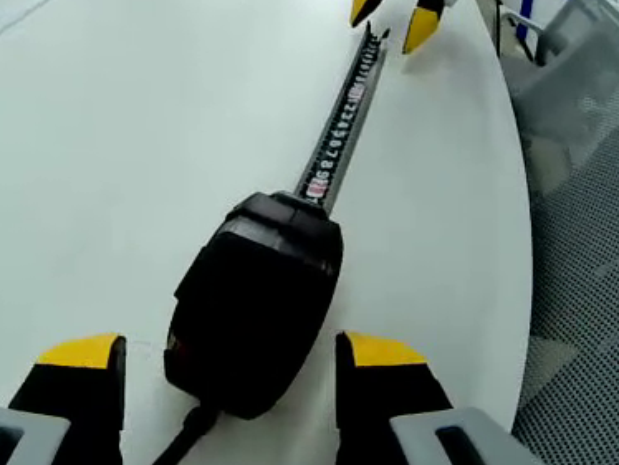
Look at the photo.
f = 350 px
Question: I'm trying to tell which is farther from the camera, the point at [451, 19] or the point at [333, 345]. Answer in JSON.
Answer: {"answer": "point at [451, 19]"}

Question: Guess how far the point at [101, 9] is from the lens. Report lengths in cm. Answer in JSON.
Answer: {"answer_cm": 28.5}

Question: Pick the farther one: the point at [57, 171] or the point at [68, 10]. Answer in JSON.
Answer: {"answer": "point at [68, 10]"}

Question: What's the range from the camera to the point at [159, 265], in cm? Answer in JSON.
Answer: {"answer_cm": 18.2}

Question: The point at [40, 245] is less than 7 cm from camera, true? Answer in JSON.
Answer: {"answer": false}

Question: How much is the distance from the point at [159, 265] to the point at [451, 19], in cm? Answer in JSON.
Answer: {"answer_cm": 49.8}

